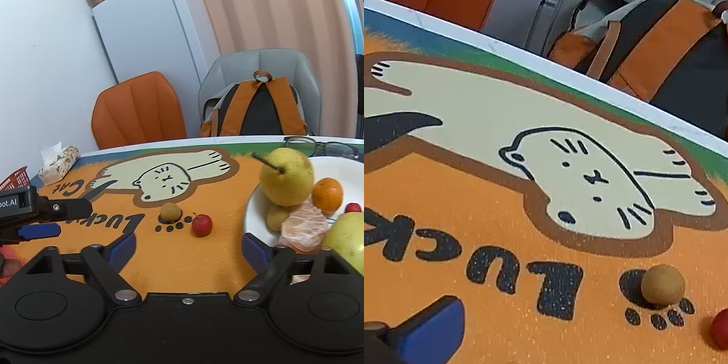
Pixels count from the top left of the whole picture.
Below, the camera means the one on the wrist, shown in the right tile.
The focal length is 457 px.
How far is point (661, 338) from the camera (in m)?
0.264
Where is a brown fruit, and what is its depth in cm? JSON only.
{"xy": [662, 285], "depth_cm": 27.0}
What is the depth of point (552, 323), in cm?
24.2
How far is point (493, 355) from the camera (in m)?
0.214
